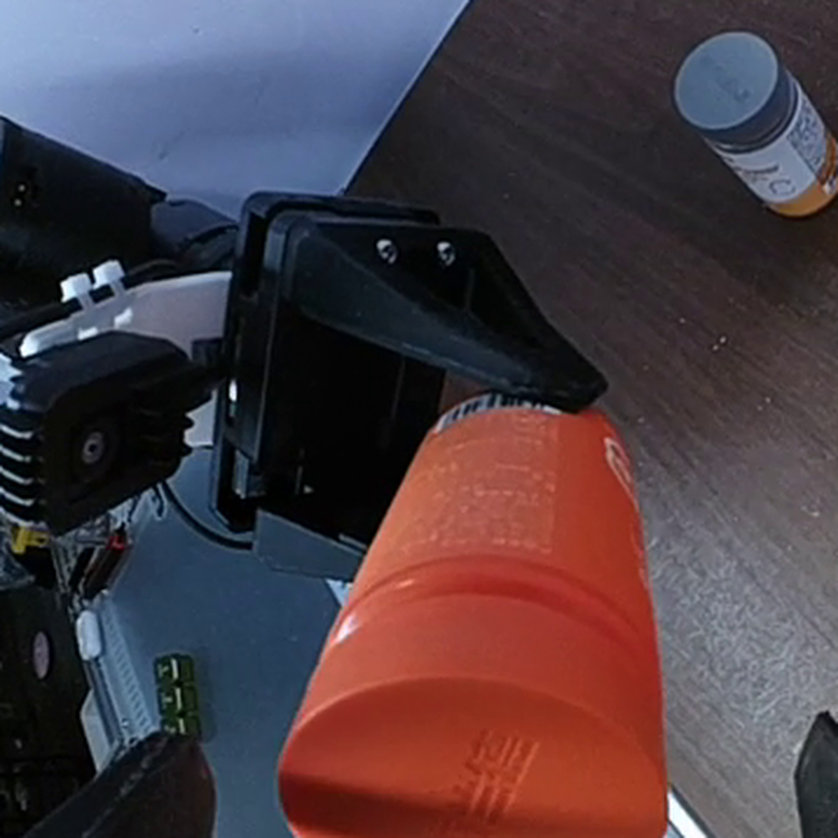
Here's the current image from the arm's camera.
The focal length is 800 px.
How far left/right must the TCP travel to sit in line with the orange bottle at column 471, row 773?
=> 0.4 centimeters left, approximately.
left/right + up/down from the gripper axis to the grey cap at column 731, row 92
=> To line the gripper up with the grey cap at column 731, row 92 in its own frame, it should move 10.3 centimeters right and 6.3 centimeters up.
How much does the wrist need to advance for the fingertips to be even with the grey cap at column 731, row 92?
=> 28.2 centimeters more.
